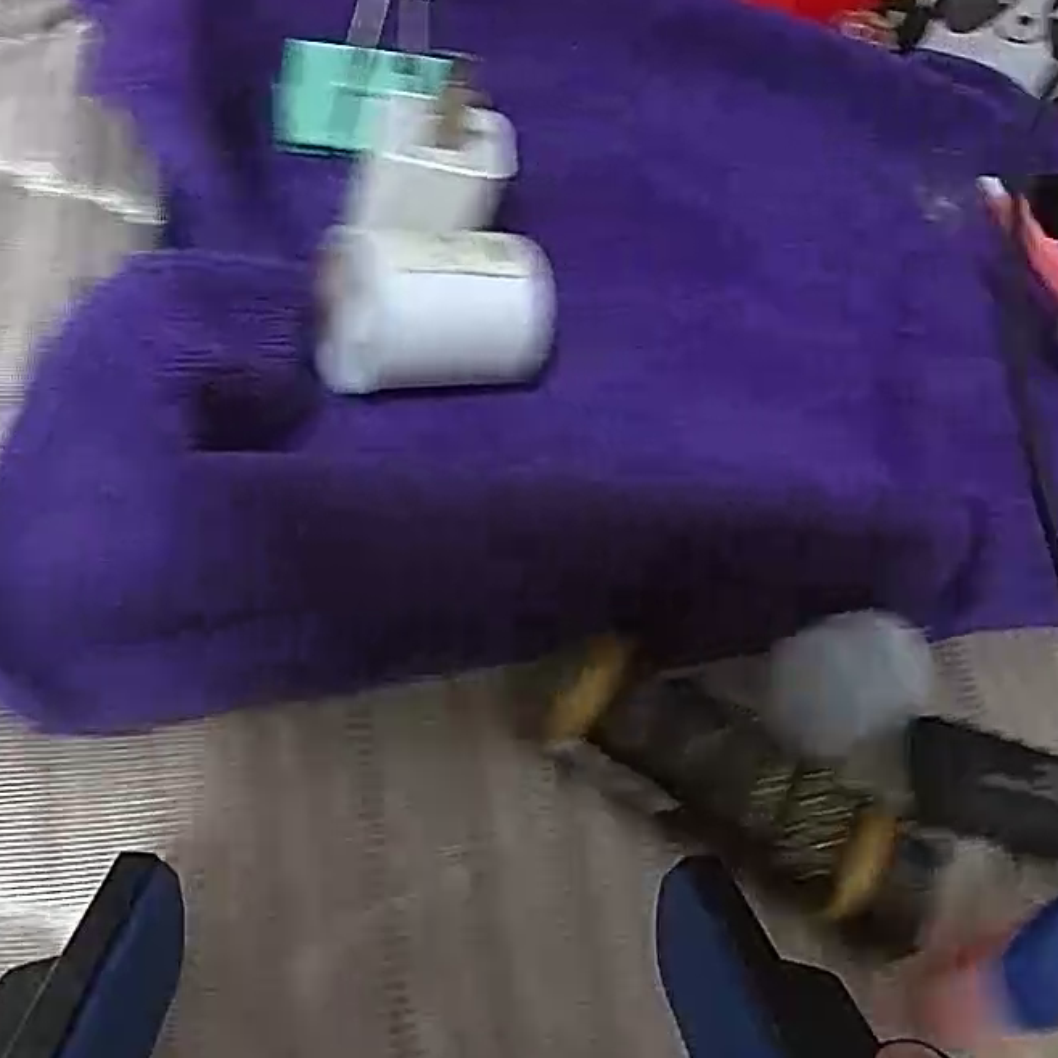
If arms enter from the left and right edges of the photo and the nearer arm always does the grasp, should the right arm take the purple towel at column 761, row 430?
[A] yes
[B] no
[A]

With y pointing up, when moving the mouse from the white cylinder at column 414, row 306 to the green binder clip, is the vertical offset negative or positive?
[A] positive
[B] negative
[A]

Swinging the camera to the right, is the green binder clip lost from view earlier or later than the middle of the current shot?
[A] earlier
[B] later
[A]

